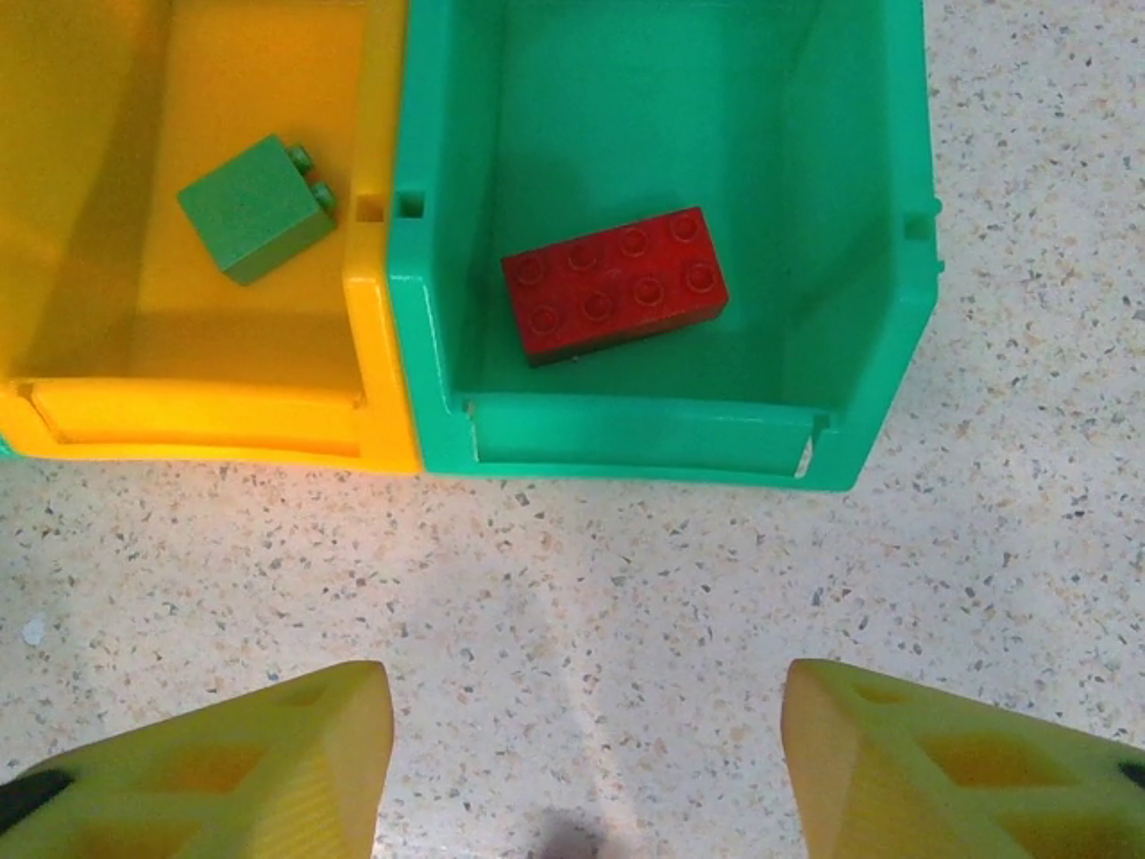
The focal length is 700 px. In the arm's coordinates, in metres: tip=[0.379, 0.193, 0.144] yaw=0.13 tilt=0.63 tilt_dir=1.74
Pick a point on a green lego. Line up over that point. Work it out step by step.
Green lego: at (256, 210)
Going straight down, the gripper lands at: (595, 616)
Gap right in the image ≈ -0.106 m
Gap up in the image ≈ 0.128 m
Image right, in the arm's axes = (cos(yaw), sin(yaw)) = (cos(0.13), sin(0.13)) = (0.992, 0.130)
Image up, in the arm's axes = (-sin(yaw), cos(yaw)) = (-0.130, 0.992)
Move = gap right * image right + gap up * image up = -0.106 * (0.992, 0.130) + 0.128 * (-0.130, 0.992) = (-0.122, 0.113) m
New position = tip + move = (0.379, 0.193) + (-0.122, 0.113) = (0.257, 0.306) m
Length of the move = sqrt((-0.122)^2 + 0.113^2) = 0.166 m
Lined up to begin with (within 0.02 m)? 0.166 >= 0.02, so no
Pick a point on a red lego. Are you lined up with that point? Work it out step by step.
Red lego: at (614, 287)
Going straight down, the gripper lands at: (595, 616)
Gap right in the image ≈ 0.007 m
Gap up in the image ≈ 0.098 m
Image right, in the arm's axes = (cos(yaw), sin(yaw)) = (cos(0.13), sin(0.13)) = (0.992, 0.130)
Image up, in the arm's axes = (-sin(yaw), cos(yaw)) = (-0.130, 0.992)
Move = gap right * image right + gap up * image up = 0.007 * (0.992, 0.130) + 0.098 * (-0.130, 0.992) = (-0.006, 0.098) m
New position = tip + move = (0.379, 0.193) + (-0.006, 0.098) = (0.373, 0.291) m
Length of the move = sqrt((-0.006)^2 + 0.098^2) = 0.098 m
Lined up (within 0.02 m)? 0.098 >= 0.02, so no
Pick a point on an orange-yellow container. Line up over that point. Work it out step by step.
Orange-yellow container: at (110, 215)
Going straight down, the gripper lands at: (595, 616)
Gap right in the image ≈ -0.155 m
Gap up in the image ≈ 0.127 m
Image right, in the arm's axes = (cos(yaw), sin(yaw)) = (cos(0.13), sin(0.13)) = (0.992, 0.130)
Image up, in the arm's axes = (-sin(yaw), cos(yaw)) = (-0.130, 0.992)
Move = gap right * image right + gap up * image up = -0.155 * (0.992, 0.130) + 0.127 * (-0.130, 0.992) = (-0.170, 0.106) m
New position = tip + move = (0.379, 0.193) + (-0.170, 0.106) = (0.209, 0.299) m
Length of the move = sqrt((-0.170)^2 + 0.106^2) = 0.200 m
Lined up to begin with (within 0.02 m)? 0.200 >= 0.02, so no
